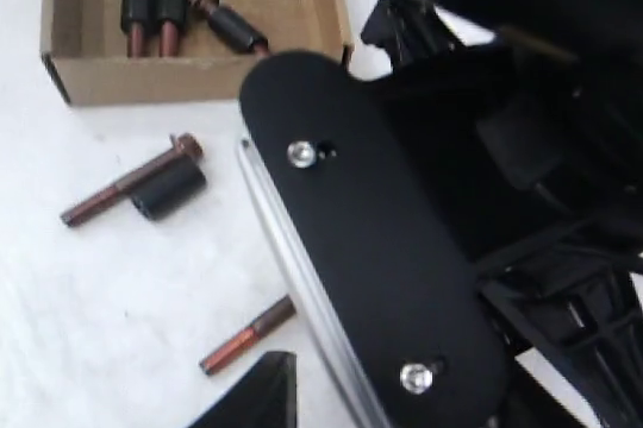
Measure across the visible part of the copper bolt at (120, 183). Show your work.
True span ≈ 7.2 cm
Edges: (61, 217), (197, 141)
Span in pixels = √((197 − 61)² + (217 − 141)²) = 156 px
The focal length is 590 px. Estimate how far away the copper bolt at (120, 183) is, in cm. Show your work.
Depth = focal length × true span ÷ span in pixels = 590 × 7.2 ÷ 156 = 27.2 cm
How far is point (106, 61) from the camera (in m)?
0.291
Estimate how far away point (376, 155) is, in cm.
10.7
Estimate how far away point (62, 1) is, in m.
0.307
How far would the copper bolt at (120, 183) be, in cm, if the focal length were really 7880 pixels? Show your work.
Depth = focal length × true span ÷ span in pixels = 7880 × 7.2 ÷ 156 = 363.7 cm
